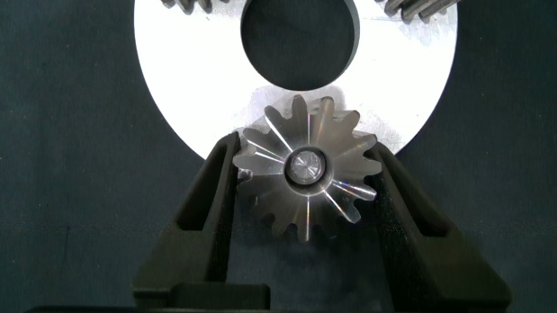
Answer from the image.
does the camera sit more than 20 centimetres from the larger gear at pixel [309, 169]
No.
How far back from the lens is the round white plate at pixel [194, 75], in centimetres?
11.9 centimetres.
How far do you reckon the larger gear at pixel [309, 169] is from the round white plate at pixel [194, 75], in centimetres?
6.1 centimetres.
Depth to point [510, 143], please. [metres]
0.145 metres.
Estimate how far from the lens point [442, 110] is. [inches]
5.5 inches.
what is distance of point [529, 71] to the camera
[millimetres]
141 millimetres.
